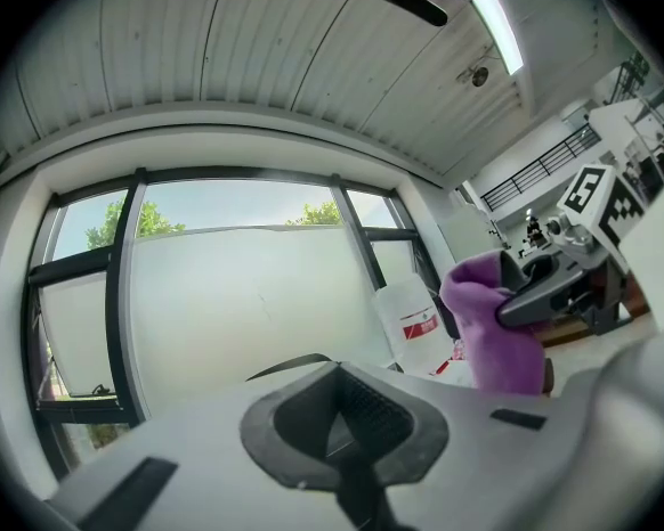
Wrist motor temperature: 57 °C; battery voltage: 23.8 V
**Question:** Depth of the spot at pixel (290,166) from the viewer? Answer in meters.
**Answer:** roughly 1.42 metres

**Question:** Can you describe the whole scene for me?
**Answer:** This is a wide, fisheye view of a bright indoor space with a ribbed white ceiling and a large dark-framed window, with green treetops showing above its frosted part. On the right, a dark gripper holds a purple cloth near a white bag with red markings, and a black-and-white marker cube sits above it. A balcony with a black railing is visible in the background.

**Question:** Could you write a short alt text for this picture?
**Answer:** A fisheye view of a robot gripper holding a purple cloth in a bright room with a large window.

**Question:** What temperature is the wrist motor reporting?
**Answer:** 57 °C

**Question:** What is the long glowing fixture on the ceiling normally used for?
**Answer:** It is normally used to light up the room.

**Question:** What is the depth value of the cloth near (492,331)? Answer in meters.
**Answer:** roughly 0.14 metres

